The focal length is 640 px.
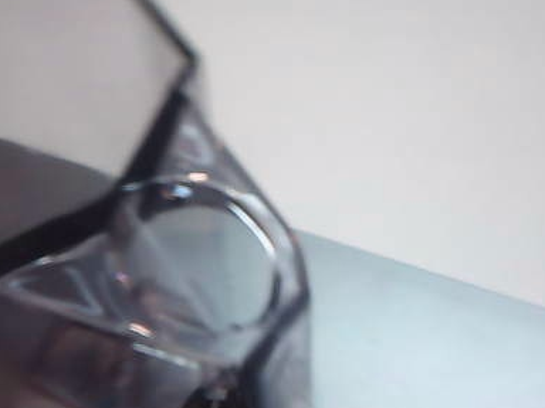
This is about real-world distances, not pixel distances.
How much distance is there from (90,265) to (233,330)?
5.4 centimetres

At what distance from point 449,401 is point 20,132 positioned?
0.723 ft

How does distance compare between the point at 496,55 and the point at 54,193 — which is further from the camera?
the point at 496,55

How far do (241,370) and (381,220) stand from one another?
0.280 ft

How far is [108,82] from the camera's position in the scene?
312mm

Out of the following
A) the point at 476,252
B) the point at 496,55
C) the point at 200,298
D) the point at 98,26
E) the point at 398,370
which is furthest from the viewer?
the point at 98,26

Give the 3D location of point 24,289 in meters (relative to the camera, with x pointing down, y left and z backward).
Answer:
(0.027, 0.079, -0.209)

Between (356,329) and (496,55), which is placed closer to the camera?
(356,329)

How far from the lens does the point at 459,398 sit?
174 mm

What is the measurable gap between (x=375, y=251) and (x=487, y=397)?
0.071m

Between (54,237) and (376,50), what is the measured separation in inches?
6.78

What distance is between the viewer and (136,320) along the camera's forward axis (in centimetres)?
19.6

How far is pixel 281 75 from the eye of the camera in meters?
0.303

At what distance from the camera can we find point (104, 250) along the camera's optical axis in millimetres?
218

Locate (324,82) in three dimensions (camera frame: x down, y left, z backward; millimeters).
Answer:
(-56, -24, -296)

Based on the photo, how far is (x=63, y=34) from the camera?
34.4 cm

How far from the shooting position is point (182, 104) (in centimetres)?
29.5

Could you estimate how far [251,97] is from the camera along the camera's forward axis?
0.970 ft

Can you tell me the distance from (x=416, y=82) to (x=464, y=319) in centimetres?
13.4

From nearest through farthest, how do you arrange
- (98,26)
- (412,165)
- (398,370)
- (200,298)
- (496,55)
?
(398,370), (200,298), (412,165), (496,55), (98,26)

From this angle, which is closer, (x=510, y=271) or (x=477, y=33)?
(x=510, y=271)

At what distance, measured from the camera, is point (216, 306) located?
20.1 cm

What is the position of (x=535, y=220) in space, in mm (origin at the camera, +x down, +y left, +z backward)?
(6, -95, -232)
